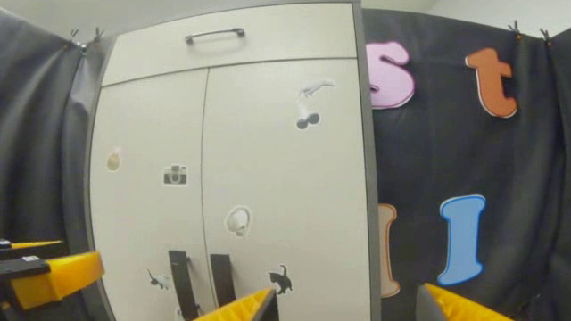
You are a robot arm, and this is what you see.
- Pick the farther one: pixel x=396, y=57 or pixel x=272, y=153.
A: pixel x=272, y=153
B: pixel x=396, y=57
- B
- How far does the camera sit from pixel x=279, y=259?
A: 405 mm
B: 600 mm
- A
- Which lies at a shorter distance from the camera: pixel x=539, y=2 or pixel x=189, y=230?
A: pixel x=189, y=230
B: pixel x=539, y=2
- A
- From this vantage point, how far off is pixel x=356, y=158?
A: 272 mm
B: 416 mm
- B
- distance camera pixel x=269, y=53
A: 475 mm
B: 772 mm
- A
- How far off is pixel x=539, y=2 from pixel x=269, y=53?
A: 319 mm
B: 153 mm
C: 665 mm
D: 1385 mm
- D
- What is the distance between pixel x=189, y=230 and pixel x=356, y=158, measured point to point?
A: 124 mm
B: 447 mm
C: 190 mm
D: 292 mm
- D
